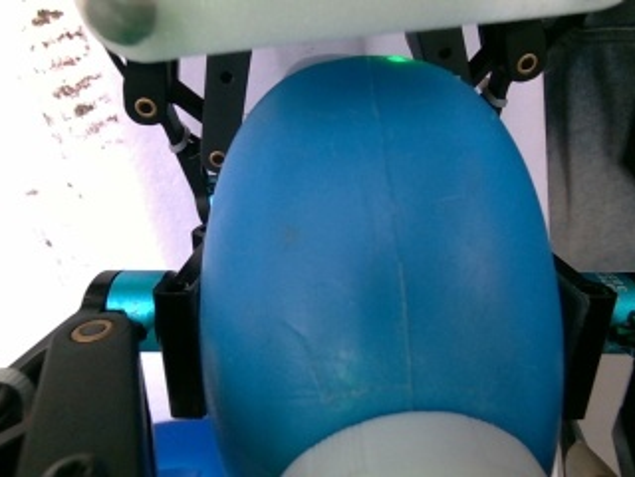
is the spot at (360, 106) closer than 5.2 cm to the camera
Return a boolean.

False

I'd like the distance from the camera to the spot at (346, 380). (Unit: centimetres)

Approx. 6.1 cm.

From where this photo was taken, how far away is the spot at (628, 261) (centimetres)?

Approx. 38.0 cm.

